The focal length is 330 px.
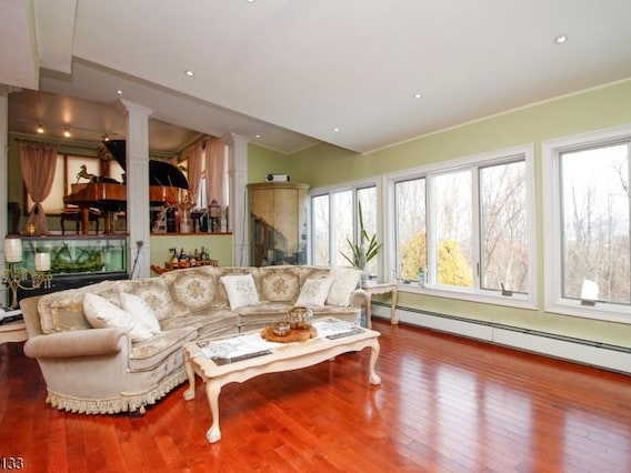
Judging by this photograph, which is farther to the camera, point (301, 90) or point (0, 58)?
point (301, 90)

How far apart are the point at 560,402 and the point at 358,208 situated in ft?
13.0

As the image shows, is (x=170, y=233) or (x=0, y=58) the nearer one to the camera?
(x=0, y=58)

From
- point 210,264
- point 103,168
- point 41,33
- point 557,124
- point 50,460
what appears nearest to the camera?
point 50,460

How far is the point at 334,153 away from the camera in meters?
6.28

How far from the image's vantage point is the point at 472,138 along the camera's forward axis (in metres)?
4.30

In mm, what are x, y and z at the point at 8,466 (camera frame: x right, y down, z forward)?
(-1798, 1349, 1979)

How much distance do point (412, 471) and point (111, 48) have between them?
13.9 ft

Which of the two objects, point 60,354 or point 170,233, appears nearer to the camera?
point 60,354

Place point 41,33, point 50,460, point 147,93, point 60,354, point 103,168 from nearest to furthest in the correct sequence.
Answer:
point 50,460 < point 60,354 < point 41,33 < point 147,93 < point 103,168

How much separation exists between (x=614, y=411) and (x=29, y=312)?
4545 millimetres

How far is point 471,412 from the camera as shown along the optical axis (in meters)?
2.51

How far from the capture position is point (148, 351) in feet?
8.63

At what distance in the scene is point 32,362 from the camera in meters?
3.63

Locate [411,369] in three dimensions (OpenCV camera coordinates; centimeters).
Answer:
(97, 133, 336)

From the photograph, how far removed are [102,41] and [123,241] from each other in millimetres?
3061

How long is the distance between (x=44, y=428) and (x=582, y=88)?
5461mm

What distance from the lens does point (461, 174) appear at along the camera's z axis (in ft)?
15.0

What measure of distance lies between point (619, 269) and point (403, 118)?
111 inches

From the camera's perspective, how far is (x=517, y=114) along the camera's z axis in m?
3.88

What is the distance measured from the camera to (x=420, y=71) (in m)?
3.17

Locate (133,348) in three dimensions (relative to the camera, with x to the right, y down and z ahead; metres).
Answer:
(-1.44, 0.89, 2.68)

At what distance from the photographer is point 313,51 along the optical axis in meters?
2.95
